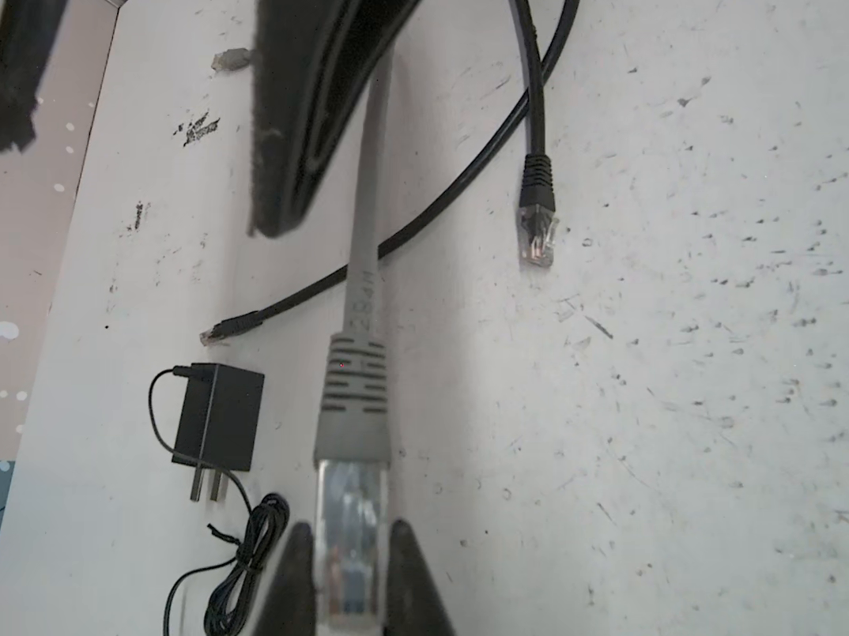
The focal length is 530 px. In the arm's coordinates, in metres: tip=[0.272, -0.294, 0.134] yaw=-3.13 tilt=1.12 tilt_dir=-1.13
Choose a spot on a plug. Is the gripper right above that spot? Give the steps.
Plug: pixel (352, 508)
Spot straight below the gripper: (586, 544)
Error right in the image: about 0.011 m (measured parallel to the ground, though from here the point appears left of the landing spot)
Error up in the image: about 0.005 m
Image right, in the arm's axes = (cos(yaw), sin(yaw)) = (cos(-3.13), sin(-3.13)) = (-1.000, -0.012)
Image up, in the arm's axes = (-sin(yaw), cos(yaw)) = (0.012, -1.000)
Move = error right * image right + error up * image up = 0.011 * (-1.000, -0.012) + 0.005 * (0.012, -1.000) = (-0.011, -0.005) m
Target = tip + move = (0.272, -0.294) + (-0.011, -0.005) = (0.261, -0.299) m
Distance to move = sqrt((-0.011)^2 + (-0.005)^2) = 0.012 m
Lined up (within 0.02 m)? 0.012 < 0.02, so yes
